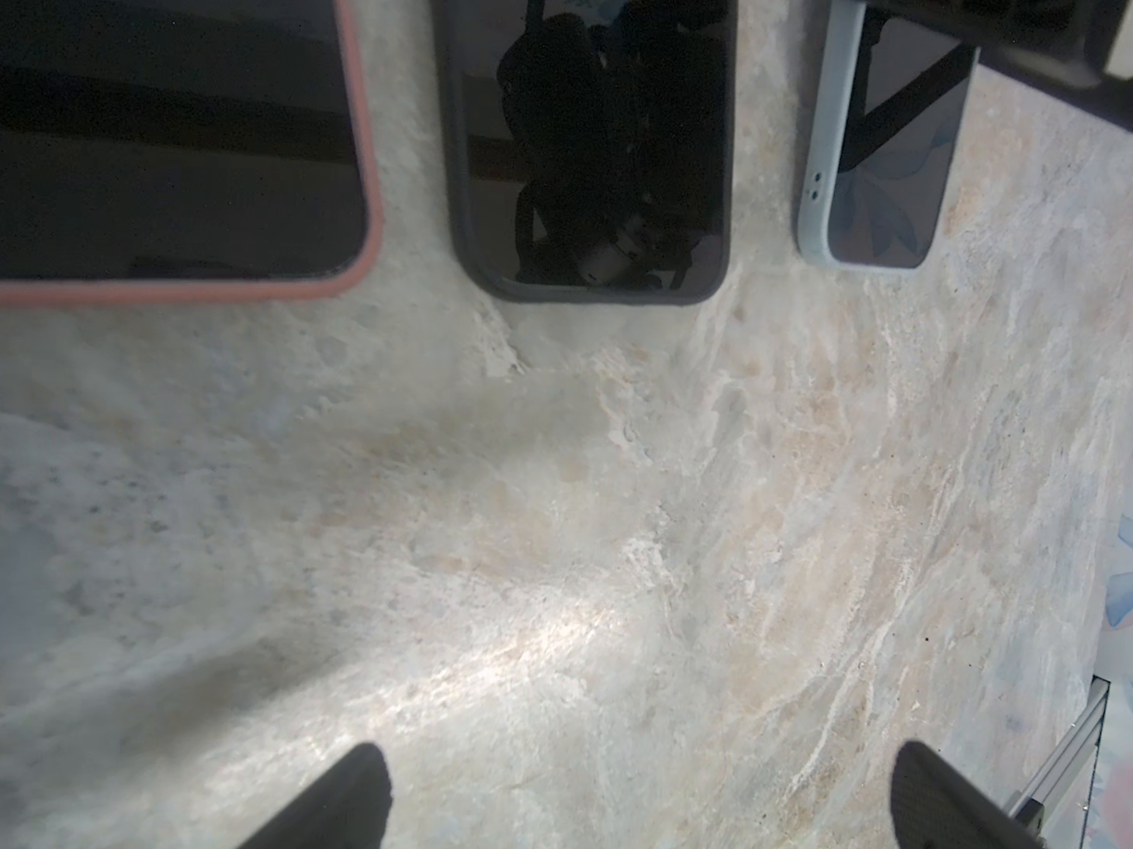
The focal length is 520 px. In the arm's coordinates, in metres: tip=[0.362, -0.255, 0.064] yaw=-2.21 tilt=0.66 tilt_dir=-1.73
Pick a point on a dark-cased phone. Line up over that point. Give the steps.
Dark-cased phone: pixel (592, 139)
Spot straight below the gripper: (519, 648)
Offset right in the image ≈ 0.017 m
Offset up in the image ≈ 0.115 m
Image right, in the arm's axes = (cos(yaw), sin(yaw)) = (cos(-2.21), sin(-2.21)) = (-0.597, -0.803)
Image up, in the arm's axes = (-sin(yaw), cos(yaw)) = (0.803, -0.597)
Move = offset right × image right + offset up × image up = 0.017 × (-0.597, -0.803) + 0.115 × (0.803, -0.597) = (0.082, -0.082) m
Goal = tip + move = (0.362, -0.255) + (0.082, -0.082) = (0.444, -0.337) m
Length of the move = √(0.082² + (-0.082)²) = 0.116 m
Already lined up (within 0.02 m)? 0.116 ≥ 0.02, so no
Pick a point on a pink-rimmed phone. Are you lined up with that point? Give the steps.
Pink-rimmed phone: pixel (132, 139)
Spot straight below the gripper: (519, 648)
Offset right in the image ≈ -0.061 m
Offset up in the image ≈ 0.098 m
Image right, in the arm's axes = (cos(yaw), sin(yaw)) = (cos(-2.21), sin(-2.21)) = (-0.597, -0.803)
Image up, in the arm's axes = (-sin(yaw), cos(yaw)) = (0.803, -0.597)
Move = offset right × image right + offset up × image up = -0.061 × (-0.597, -0.803) + 0.098 × (0.803, -0.597) = (0.115, -0.010) m
Goal = tip + move = (0.362, -0.255) + (0.115, -0.010) = (0.477, -0.265) m
Length of the move = √(0.115² + (-0.010)²) = 0.115 m
Lined up (within 0.02 m)? 0.115 ≥ 0.02, so no
